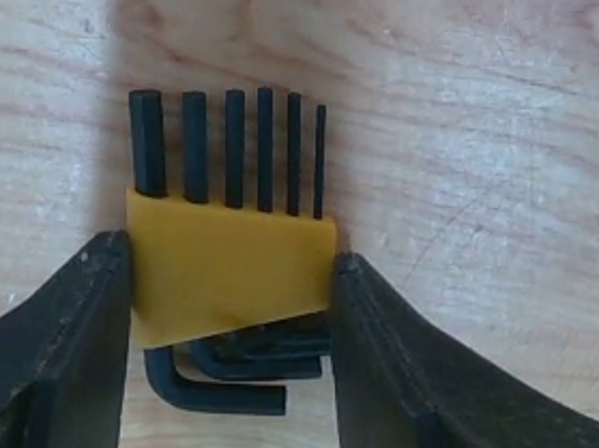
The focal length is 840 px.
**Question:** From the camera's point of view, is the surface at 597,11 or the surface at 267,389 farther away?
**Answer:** the surface at 267,389

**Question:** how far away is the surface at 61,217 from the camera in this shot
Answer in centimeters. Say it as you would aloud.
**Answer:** fifteen centimetres

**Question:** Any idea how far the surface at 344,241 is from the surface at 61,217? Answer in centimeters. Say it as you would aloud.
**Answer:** five centimetres

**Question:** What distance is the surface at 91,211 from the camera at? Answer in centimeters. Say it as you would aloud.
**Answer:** fifteen centimetres

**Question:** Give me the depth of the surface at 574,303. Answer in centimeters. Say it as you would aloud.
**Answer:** sixteen centimetres

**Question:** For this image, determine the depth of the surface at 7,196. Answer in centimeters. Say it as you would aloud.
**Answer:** fifteen centimetres

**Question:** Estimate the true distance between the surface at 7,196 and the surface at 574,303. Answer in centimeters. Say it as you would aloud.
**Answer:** ten centimetres

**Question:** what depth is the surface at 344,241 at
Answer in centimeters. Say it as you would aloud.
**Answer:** fifteen centimetres

